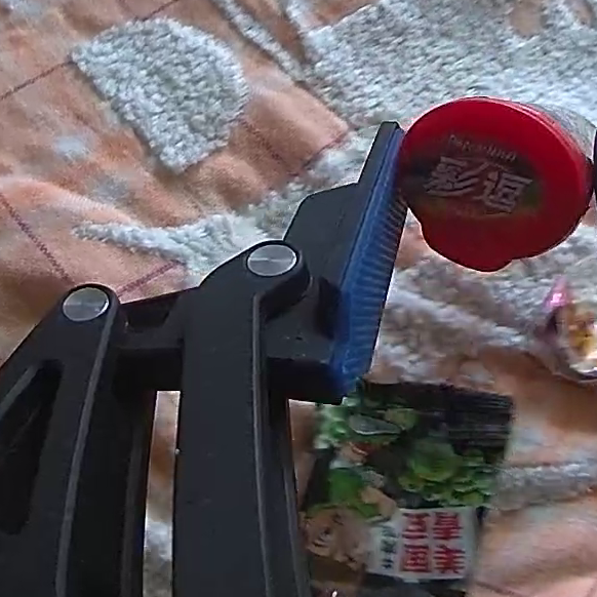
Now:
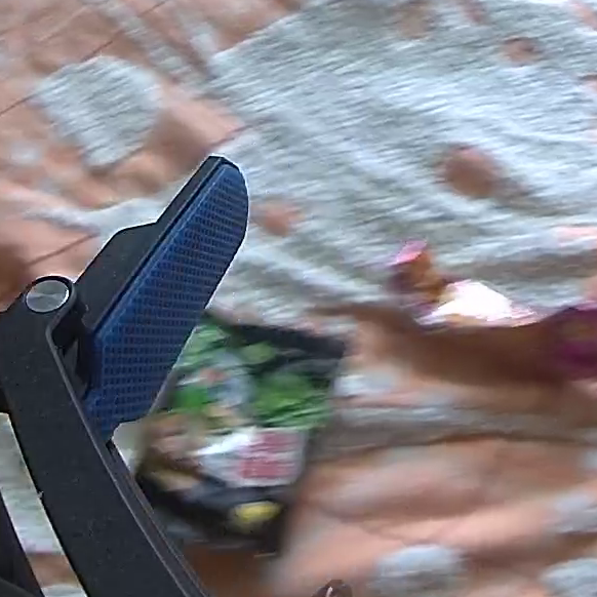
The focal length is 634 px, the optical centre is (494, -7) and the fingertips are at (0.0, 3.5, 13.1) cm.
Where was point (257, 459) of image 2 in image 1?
[426, 548]
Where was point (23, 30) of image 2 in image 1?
out of view
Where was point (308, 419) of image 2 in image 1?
[474, 496]
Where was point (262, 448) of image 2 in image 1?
[429, 534]
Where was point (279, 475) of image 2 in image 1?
[454, 566]
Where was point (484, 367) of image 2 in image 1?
out of view
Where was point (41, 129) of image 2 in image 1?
[90, 110]
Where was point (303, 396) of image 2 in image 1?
[459, 467]
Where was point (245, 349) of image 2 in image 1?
[388, 413]
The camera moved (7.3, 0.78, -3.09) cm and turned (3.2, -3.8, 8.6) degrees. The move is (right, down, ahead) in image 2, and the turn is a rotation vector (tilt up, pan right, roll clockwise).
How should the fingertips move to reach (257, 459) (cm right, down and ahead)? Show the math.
In image 1: (426, 548)
Lens distortion: too large to triangulate
Estimated depth ≈ 12.4 cm
Right of the camera ≈ -6.2 cm
Down from the camera ≈ 12.3 cm
From the fingertips = (right, down, depth) - fingertips = (-6.2, 12.3, 12.4) - (0.0, 3.5, 13.1) = (-6.2, 8.8, -0.7) cm
Between the fingers? no
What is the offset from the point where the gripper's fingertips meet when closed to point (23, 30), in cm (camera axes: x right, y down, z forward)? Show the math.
In image 1: out of view, so can't triangulate
Estimated depth ≈ 22.9 cm
Right of the camera ≈ -21.5 cm
Down from the camera ≈ 1.7 cm
From the fingertips = (right, down, depth) - fingertips = (-21.5, 1.7, 22.9) - (0.0, 3.5, 13.1) = (-21.5, -1.8, 9.8) cm
Between the fingers? no
